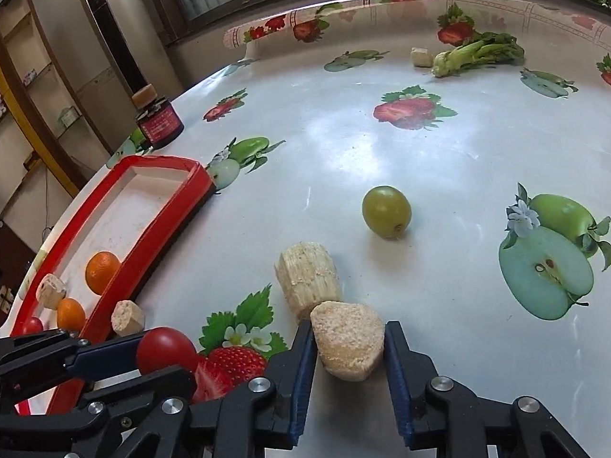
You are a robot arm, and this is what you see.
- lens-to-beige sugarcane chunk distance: 0.105 metres
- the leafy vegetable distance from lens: 0.268 metres
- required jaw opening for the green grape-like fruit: 0.028 metres
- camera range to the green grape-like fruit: 0.147 metres
